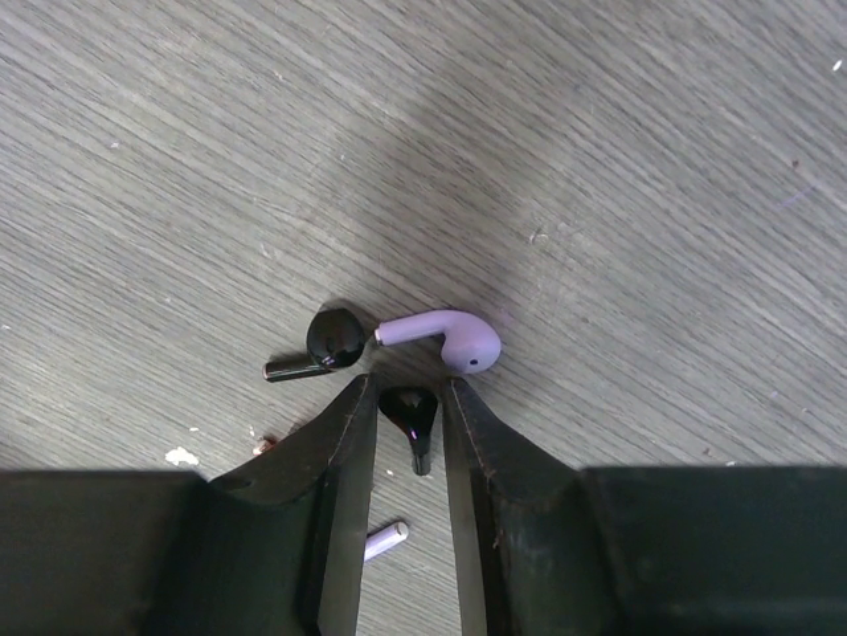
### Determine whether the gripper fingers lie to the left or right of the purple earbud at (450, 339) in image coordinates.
Left.

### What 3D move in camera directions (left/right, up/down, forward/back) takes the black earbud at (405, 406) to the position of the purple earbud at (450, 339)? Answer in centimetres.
Right: 1.2 cm; up: 1.9 cm; back: 0.8 cm.

